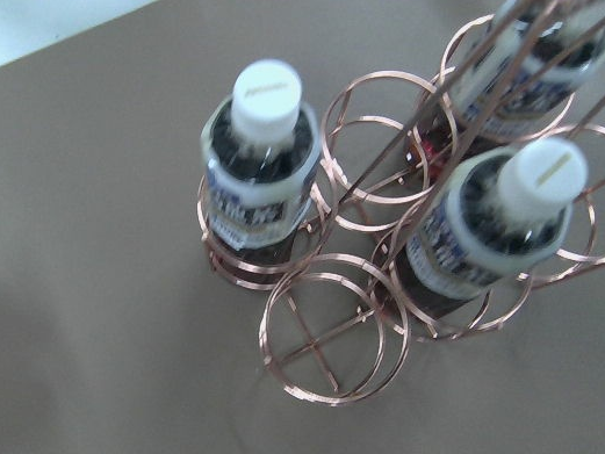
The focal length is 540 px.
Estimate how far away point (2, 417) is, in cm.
42.8
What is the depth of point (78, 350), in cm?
43.5
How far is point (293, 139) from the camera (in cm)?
26.3
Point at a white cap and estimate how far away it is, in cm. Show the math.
Location: (267, 88)
Opposite edges: (262, 144), (270, 59)
Span in the image = sqrt((270 - 262)^2 + (144 - 59)^2) = 85 px
Real span: about 3.7 cm
Depth = focal length * real span / span in the image = 540 * 3.7 / 85 = 23.5 cm
